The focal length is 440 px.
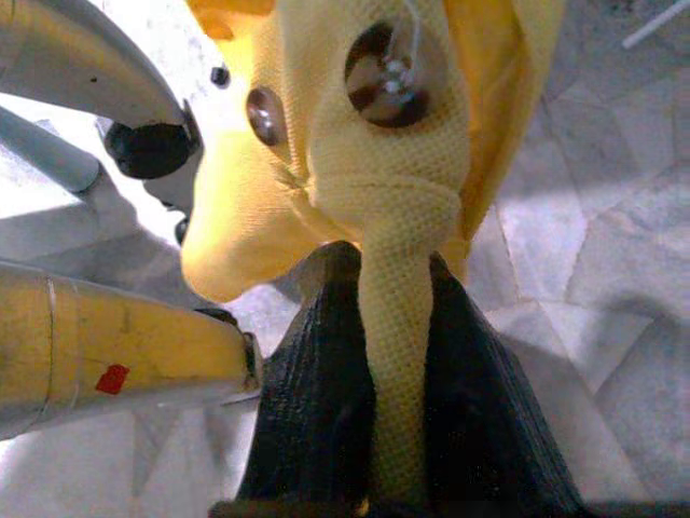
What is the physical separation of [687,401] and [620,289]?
19.6cm

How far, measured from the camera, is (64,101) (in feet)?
1.217

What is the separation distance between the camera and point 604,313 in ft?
2.424

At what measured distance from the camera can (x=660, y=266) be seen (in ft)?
2.487

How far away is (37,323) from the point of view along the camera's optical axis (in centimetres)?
22.9

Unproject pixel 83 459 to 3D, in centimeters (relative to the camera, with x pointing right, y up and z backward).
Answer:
(-42.2, -33.0, -70.6)

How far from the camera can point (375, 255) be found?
0.060 metres

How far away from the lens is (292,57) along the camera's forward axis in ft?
0.227

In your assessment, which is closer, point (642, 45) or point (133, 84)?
point (133, 84)

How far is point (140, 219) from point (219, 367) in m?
0.551

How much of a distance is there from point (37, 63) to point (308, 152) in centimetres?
36.7

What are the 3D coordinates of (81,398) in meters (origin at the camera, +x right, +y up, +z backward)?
(-0.149, -0.081, -0.248)

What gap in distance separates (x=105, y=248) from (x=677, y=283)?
1019 mm

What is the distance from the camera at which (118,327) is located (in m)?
0.273

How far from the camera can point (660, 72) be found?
870 mm

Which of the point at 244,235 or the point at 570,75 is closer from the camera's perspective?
the point at 244,235

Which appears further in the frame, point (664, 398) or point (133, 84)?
point (664, 398)

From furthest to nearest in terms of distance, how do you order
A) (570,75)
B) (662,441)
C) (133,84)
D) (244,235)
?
(570,75) > (662,441) > (133,84) > (244,235)

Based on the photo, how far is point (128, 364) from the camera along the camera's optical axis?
27.5 cm

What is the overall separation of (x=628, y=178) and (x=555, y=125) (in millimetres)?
164

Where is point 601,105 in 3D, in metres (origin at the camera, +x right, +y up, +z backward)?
(0.506, 0.296, -0.857)

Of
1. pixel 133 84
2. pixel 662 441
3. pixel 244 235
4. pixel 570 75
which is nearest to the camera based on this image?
pixel 244 235
